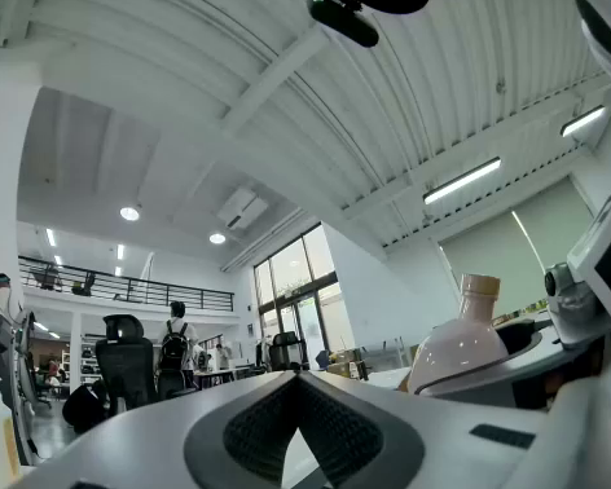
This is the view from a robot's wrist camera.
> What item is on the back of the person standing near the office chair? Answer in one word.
Backpack
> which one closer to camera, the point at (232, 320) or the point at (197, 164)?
point at (197, 164)
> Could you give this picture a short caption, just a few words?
Gripper's view of a bright, high-ceilinged workspace
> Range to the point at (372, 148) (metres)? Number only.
2.01
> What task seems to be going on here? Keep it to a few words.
Unclear; perhaps handling tabletop items
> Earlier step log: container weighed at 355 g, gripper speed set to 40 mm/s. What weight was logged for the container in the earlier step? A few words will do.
355 g
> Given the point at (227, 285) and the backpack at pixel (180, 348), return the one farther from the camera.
point at (227, 285)
